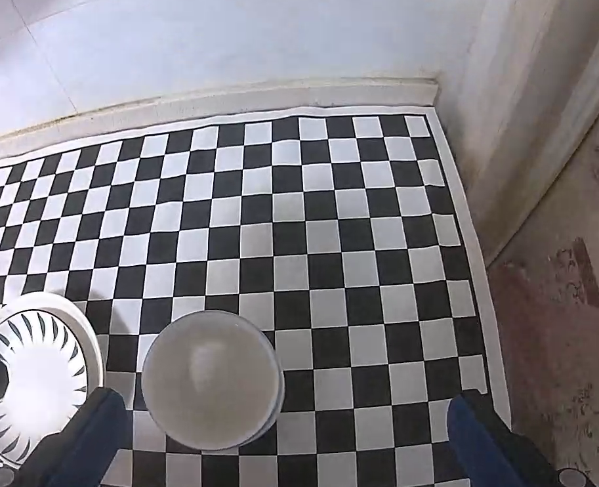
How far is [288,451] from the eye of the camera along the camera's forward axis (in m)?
0.35

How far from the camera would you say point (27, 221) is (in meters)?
0.49

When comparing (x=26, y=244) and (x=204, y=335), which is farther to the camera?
(x=26, y=244)

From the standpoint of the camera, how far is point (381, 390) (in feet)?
1.21

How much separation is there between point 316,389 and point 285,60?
40.3 cm

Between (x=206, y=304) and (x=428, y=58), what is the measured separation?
0.42 meters

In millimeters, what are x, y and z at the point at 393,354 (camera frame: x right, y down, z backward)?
(96, 111, -386)

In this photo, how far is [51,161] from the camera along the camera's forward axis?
53.7 centimetres

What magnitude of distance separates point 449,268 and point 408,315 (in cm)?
7.3

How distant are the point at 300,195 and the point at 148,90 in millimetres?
275

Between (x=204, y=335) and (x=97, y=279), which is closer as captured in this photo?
(x=204, y=335)

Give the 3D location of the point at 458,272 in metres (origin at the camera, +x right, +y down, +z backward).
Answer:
(0.178, 0.030, -0.419)

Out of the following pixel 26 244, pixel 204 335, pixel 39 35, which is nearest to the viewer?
pixel 204 335

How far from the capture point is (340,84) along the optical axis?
511 mm

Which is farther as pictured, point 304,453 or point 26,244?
point 26,244

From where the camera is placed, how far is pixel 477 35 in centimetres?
43.3

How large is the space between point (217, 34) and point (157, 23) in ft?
0.26

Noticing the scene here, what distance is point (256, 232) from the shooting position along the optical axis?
45.4 cm

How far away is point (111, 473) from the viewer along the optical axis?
338 mm

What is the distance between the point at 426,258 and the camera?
0.43m

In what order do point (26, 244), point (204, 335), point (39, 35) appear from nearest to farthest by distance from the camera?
point (204, 335) → point (39, 35) → point (26, 244)

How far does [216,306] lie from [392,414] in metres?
0.21

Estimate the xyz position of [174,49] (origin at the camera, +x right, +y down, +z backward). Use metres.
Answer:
(-0.158, -0.256, -0.460)
